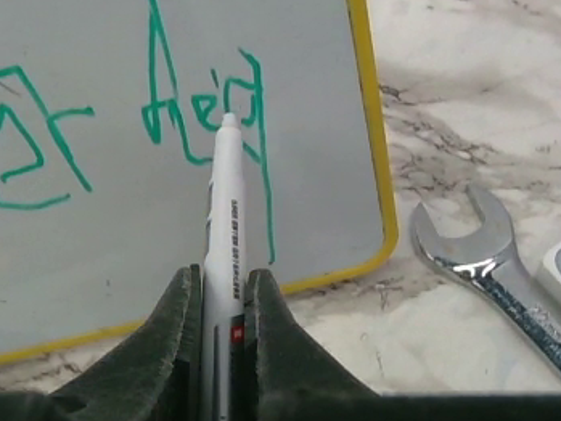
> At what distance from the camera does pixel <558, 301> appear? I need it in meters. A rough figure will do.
about 0.26 meters
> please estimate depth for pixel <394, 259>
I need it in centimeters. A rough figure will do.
about 29 centimeters
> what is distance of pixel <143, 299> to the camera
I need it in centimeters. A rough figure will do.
about 26 centimeters
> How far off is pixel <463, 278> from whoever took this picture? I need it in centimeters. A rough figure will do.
about 28 centimeters
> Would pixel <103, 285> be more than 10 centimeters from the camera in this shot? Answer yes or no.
yes
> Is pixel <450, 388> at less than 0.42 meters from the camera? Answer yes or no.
yes
